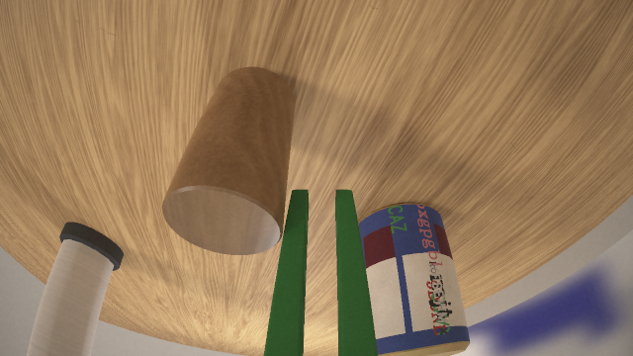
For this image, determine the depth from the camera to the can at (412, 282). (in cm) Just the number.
15.8
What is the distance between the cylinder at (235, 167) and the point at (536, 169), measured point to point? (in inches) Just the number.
8.5
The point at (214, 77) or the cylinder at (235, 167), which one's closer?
cylinder at (235, 167)
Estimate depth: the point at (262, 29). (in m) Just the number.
0.111
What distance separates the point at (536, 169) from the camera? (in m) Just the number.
0.175
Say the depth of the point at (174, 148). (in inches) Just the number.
6.4
